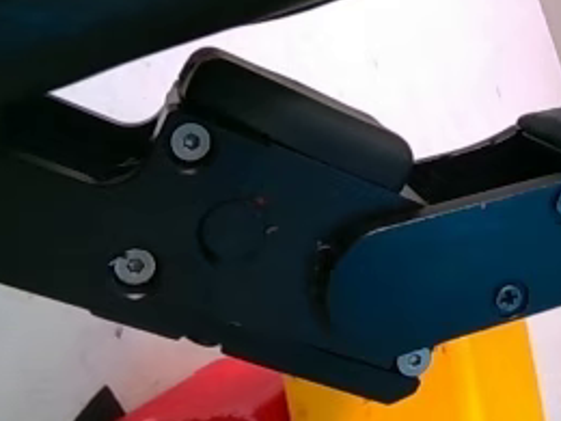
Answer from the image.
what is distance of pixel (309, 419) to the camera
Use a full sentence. In this image, the depth of pixel (309, 419) is roughly 14.1 centimeters.
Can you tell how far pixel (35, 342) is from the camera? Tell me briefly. The photo places pixel (35, 342) at a depth of 15.4 centimeters.
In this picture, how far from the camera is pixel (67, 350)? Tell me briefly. Measured from the camera, pixel (67, 350) is 15.9 centimeters away.
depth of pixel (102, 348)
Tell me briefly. Measured from the camera, pixel (102, 348) is 16.4 centimeters away.
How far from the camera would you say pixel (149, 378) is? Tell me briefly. The camera sees pixel (149, 378) at a depth of 17.2 centimeters.
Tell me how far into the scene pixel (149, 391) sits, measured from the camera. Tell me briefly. The z-distance from the camera to pixel (149, 391) is 17.1 centimeters.
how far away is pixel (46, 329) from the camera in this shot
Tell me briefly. Pixel (46, 329) has a depth from the camera of 15.6 centimeters.
